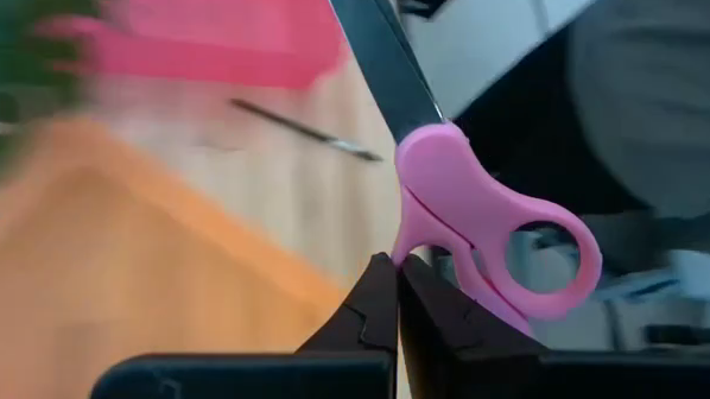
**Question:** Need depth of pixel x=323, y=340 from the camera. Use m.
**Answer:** 0.061

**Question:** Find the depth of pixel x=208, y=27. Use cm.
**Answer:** 36.2

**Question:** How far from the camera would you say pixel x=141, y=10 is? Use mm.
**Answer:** 339

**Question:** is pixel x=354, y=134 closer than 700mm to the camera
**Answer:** Yes.

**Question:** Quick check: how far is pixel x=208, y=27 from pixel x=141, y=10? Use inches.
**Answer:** 2.2

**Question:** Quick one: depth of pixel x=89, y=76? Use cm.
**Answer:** 31.0

